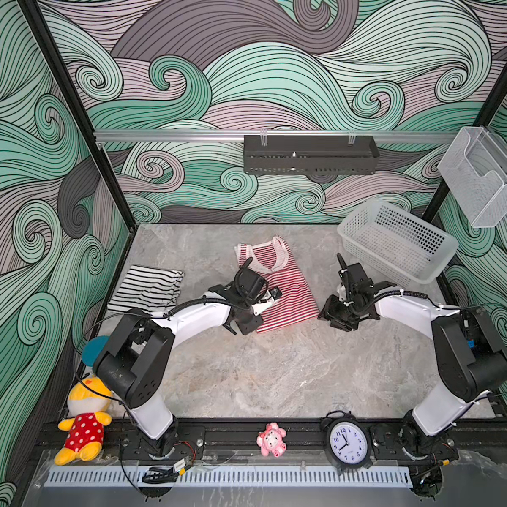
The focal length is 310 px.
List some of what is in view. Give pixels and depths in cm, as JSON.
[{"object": "black base rail", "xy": [194, 440], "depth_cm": 74.7}, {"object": "white plastic laundry basket", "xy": [401, 243], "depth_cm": 116.7}]
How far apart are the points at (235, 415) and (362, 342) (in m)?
0.42
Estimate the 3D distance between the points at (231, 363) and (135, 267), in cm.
48.1
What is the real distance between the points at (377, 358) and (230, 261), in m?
0.58
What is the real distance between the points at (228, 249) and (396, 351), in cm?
65.7
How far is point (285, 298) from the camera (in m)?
0.99
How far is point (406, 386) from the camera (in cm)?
84.2
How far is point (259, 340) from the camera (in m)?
0.93
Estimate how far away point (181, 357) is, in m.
0.89
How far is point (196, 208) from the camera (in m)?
1.24
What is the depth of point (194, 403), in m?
0.81
